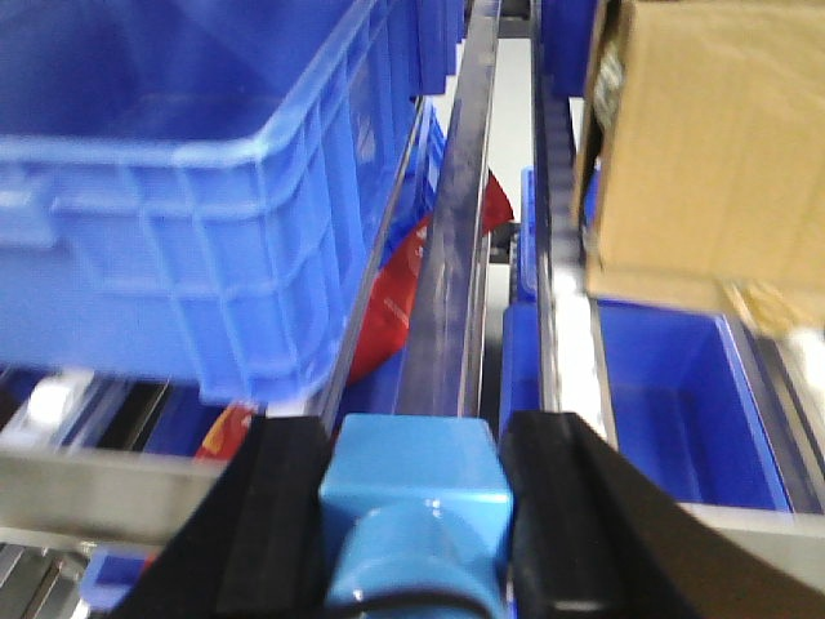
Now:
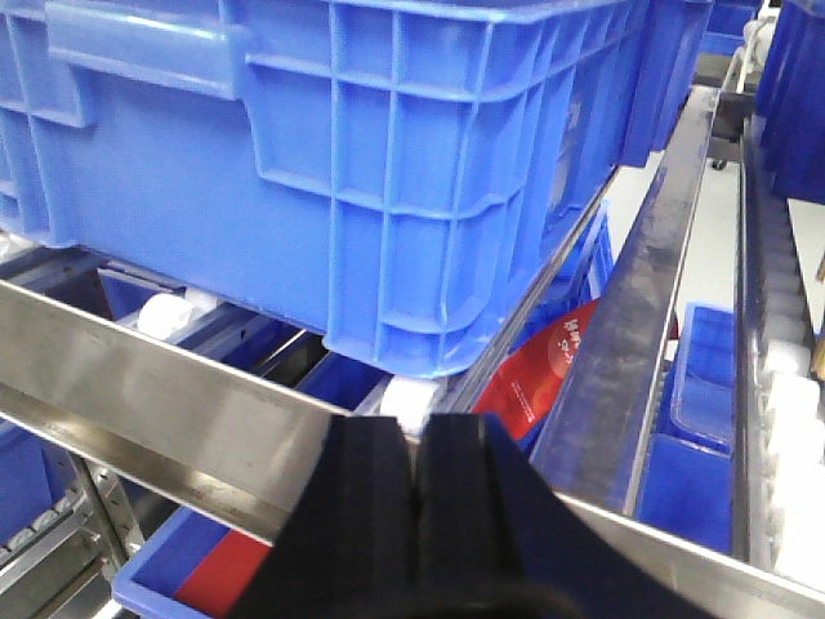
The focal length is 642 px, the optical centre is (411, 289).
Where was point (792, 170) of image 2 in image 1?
[565, 69]
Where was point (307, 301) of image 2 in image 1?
[177, 367]
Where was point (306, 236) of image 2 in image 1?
[158, 321]
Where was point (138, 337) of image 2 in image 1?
[41, 445]
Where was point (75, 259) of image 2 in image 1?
out of view
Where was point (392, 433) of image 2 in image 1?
on the gripper
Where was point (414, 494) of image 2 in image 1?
on the gripper
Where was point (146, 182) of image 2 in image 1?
out of view
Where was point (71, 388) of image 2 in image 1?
out of view
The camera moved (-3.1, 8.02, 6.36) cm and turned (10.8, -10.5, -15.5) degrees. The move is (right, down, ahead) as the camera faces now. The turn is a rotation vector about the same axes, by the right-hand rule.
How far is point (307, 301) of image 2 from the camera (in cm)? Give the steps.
Same point in image 1: (177, 367)
Lens distortion: small
Without the rotation = (177, 367) rotated by (-10.8, 10.5, 15.5) degrees = (269, 436)
Parallax in y = 436 − 301 = 135 px
Pixels from centre = 436 − 289 = 147 px
Depth = (focal length × move down − pixels from centre × move ahead) ÷ parallax = (642 × 8.02 − 147 × 6.36) ÷ 135 = (5148.84 − 934.92) ÷ 135 = 4213.92 ÷ 135 = 31.2 cm
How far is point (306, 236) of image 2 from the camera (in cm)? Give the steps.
Same point in image 1: (158, 321)
Lens distortion: small
Without the rotation = (158, 321) rotated by (-10.8, 10.5, 15.5) degrees = (267, 387)
Parallax in y = 387 − 236 = 151 px
Pixels from centre = 387 − 289 = 98 px
Depth = (focal length × move down − pixels from centre × move ahead) ÷ parallax = (642 × 8.02 − 98 × 6.36) ÷ 151 = (5148.84 − 623.28) ÷ 151 = 4525.56 ÷ 151 = 30.0 cm
